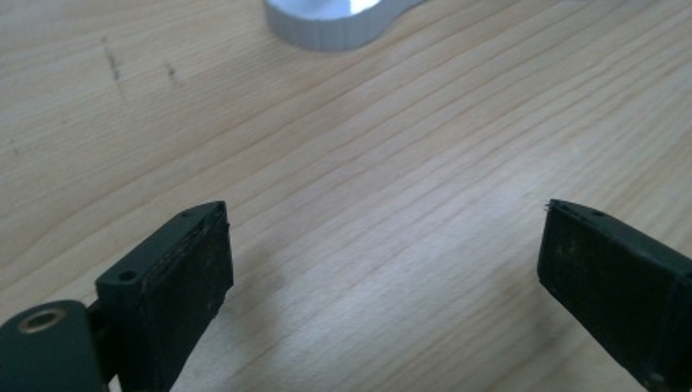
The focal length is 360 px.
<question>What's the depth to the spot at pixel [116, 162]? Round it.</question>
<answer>13 centimeters</answer>
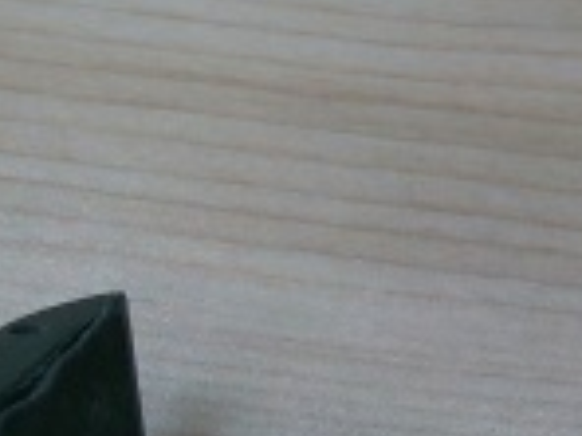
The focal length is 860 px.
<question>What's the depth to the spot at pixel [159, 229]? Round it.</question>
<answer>12 centimeters</answer>
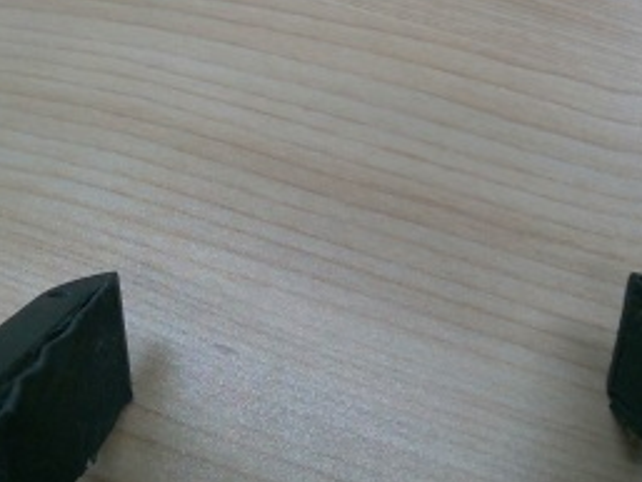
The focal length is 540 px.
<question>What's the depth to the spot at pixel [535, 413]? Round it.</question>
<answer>9 centimeters</answer>
